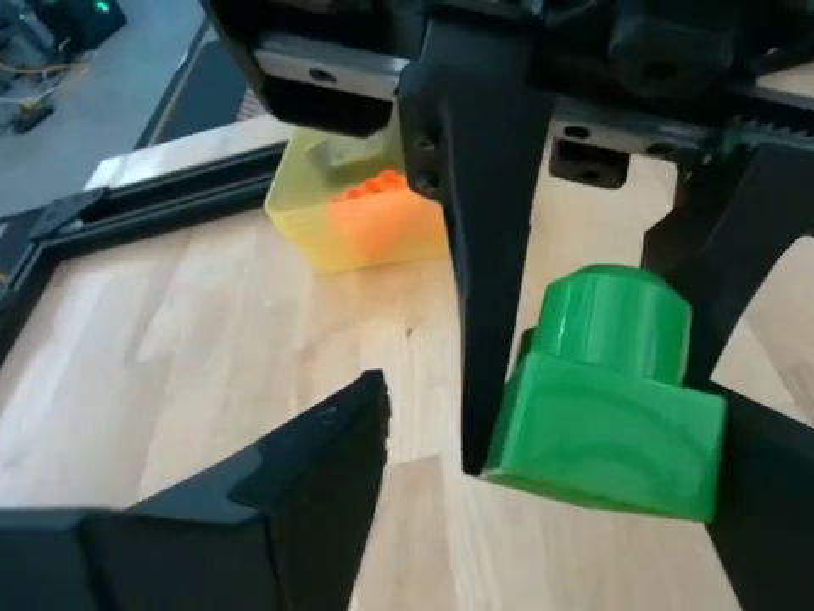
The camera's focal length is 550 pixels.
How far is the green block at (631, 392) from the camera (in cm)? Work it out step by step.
True size ≈ 3.3 cm
Opposite edges: (521, 365), (725, 416)
Apparent size = √((725 - 521)² + (416 - 365)²) = 210 px
Depth = focal length · true size / apparent size = 550 · 3.3 / 210 = 8.6 cm
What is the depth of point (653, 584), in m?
0.24
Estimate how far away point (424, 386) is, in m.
0.33
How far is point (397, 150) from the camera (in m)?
0.47
